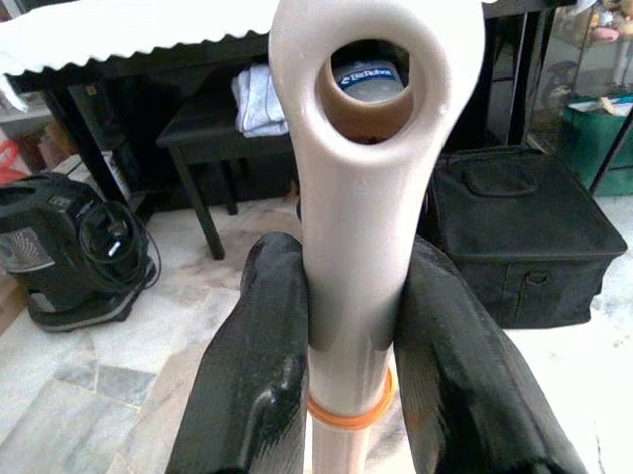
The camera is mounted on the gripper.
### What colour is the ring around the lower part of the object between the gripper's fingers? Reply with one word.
Orange

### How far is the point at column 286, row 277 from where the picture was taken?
Its depth is about 7.9 cm.

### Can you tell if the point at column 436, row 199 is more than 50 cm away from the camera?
Yep.

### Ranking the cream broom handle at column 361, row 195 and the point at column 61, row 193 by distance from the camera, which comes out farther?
My answer is the point at column 61, row 193.

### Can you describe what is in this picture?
A gripper with dark fingers holds a pale handle with a hole at its end, above a tiled floor with a black bag, a black machine with a coiled cord and some dark furniture in the background.

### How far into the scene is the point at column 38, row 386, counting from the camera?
106.5 cm or so.

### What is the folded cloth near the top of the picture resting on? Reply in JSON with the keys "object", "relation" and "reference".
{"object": "folded cloth", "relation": "on", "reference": "black bench"}

